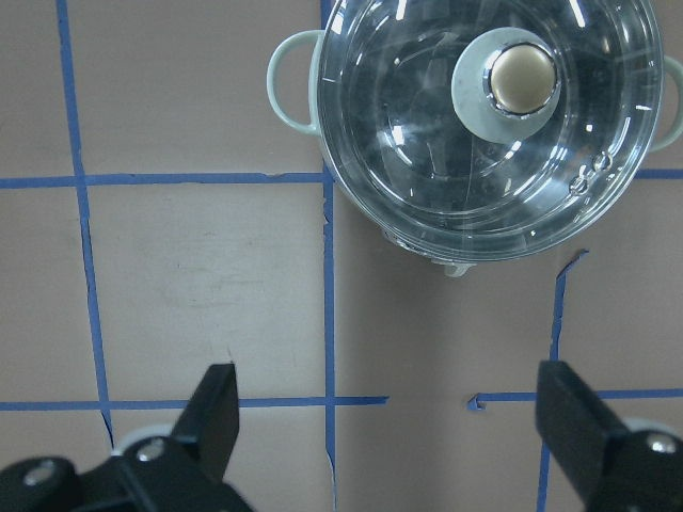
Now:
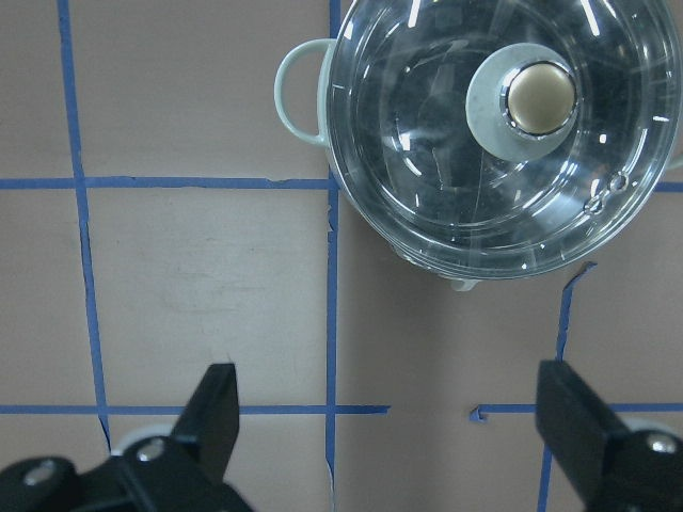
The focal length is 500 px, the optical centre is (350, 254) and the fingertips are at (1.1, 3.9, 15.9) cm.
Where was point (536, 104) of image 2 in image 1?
[518, 84]
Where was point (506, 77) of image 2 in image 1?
[488, 59]
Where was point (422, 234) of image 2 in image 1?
[414, 219]
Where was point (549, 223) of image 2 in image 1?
[538, 207]
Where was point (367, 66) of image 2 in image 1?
[358, 57]
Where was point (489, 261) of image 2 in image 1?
[481, 244]
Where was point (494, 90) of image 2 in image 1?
[478, 73]
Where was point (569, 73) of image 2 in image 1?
[550, 54]
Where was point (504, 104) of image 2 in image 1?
[487, 85]
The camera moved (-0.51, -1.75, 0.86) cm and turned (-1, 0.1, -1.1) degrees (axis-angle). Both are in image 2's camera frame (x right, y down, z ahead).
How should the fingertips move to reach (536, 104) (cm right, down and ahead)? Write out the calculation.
Match in image 1: (518, 84)
Lens distortion: small
Without the rotation = (518, 84) rotated by (1, -0.1, 1.1) degrees = (521, 78)
Disparity in y = 78 - 104 = -26 px
Pixels from centre = 78 - 254 = -176 px
Depth = (focal length × move down - pixels from centre × move ahead) / disparity = (500 × (-1.75) - (-176) × 0.86) / (-26) = (-875 - (-151.36)) / (-26) = -723.64 / (-26) = 27.8 cm
Right of the camera = (x - centre x) × depth / focal length = (536 - 350) × 27.8 / 500 = 10.3 cm
Down from the camera = (y - centre y) × depth / focal length = (104 - 254) × 27.8 / 500 = -8.3 cm
Offset = (right, down, depth) - fingertips = (10.3, -8.3, 27.8) - (1.1, 3.9, 15.9) = (9.2, -12.2, 11.9) cm
Between the fingers? no
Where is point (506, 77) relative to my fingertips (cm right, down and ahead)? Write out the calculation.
Match in image 1: (488, 59)
Lens distortion: small
Without the rotation = (488, 59) rotated by (1, -0.1, 1.1) degrees = (492, 52)
Disparity in y = 52 - 77 = -25 px
Pixels from centre = 52 - 254 = -202 px
Depth = (focal length × move down - pixels from centre × move ahead) / disparity = (500 × (-1.75) - (-202) × 0.86) / (-25) = (-875 - (-173.72)) / (-25) = -701.28 / (-25) = 28.1 cm
Right of the camera = (x - centre x) × depth / focal length = (506 - 350) × 28.1 / 500 = 8.8 cm
Down from the camera = (y - centre y) × depth / focal length = (77 - 254) × 28.1 / 500 = -9.9 cm
Offset = (right, down, depth) - fingertips = (8.8, -9.9, 28.1) - (1.1, 3.9, 15.9) = (7.7, -13.8, 12.2) cm
Between the fingers? no
